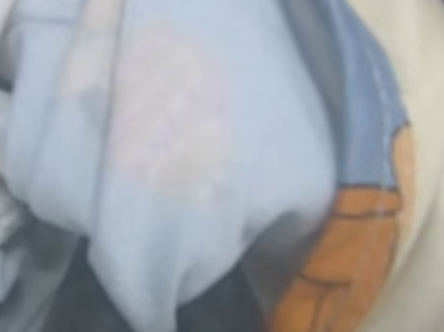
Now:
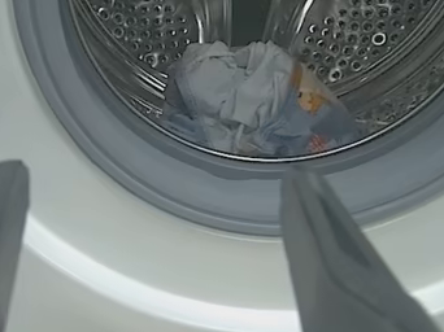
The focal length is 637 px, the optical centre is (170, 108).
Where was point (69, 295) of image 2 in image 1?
out of view
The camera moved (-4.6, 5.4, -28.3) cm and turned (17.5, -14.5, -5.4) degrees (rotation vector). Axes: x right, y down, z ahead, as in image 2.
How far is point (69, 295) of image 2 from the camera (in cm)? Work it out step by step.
Same point in image 1: out of view, so can't triangulate
Estimated depth ≈ 42.1 cm
